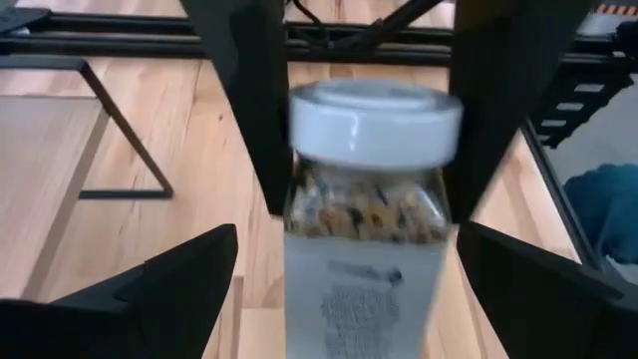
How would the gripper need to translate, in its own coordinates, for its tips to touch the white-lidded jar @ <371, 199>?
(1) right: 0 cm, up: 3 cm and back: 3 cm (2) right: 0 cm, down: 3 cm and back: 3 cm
1
